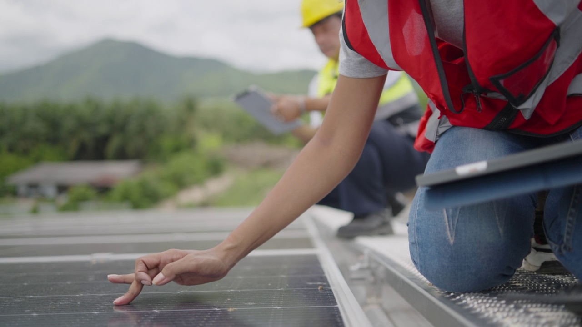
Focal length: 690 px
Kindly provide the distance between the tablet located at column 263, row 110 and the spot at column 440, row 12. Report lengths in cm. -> 143 centimetres
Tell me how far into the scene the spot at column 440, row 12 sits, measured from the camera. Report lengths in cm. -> 132 centimetres
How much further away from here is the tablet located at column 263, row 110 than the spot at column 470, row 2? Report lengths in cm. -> 145 centimetres
